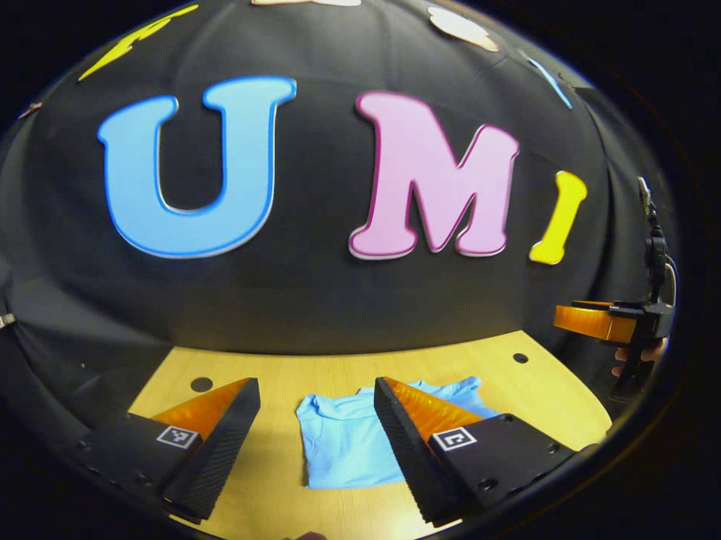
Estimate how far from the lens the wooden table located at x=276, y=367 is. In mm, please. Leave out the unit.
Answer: 510
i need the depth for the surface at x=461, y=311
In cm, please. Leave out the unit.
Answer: 53.3
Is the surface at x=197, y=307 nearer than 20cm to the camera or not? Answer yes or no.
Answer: no
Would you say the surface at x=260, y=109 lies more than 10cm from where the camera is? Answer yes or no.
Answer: yes
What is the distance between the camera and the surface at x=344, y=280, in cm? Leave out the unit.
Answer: 39.1
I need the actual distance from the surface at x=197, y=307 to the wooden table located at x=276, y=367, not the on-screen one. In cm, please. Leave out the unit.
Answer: 26.2
